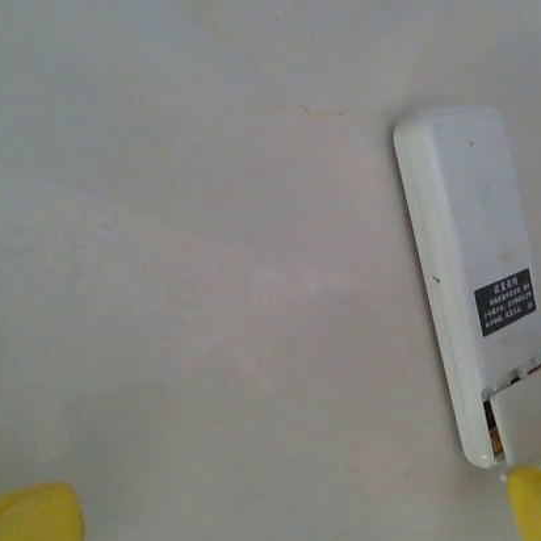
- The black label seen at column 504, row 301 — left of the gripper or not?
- No.
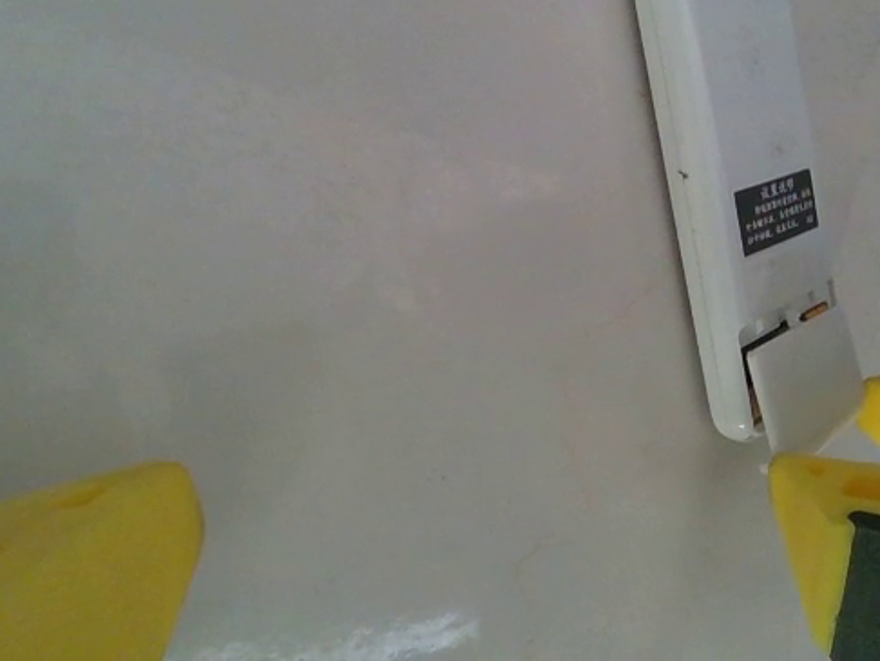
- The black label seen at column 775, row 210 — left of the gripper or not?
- No.
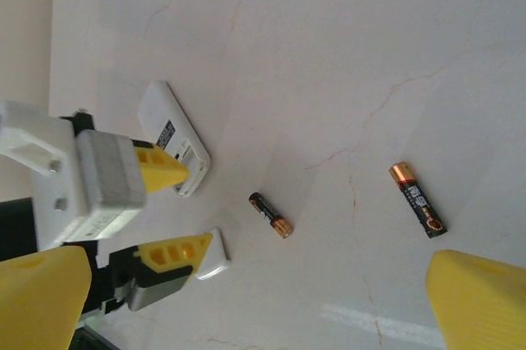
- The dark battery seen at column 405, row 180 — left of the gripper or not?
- No.
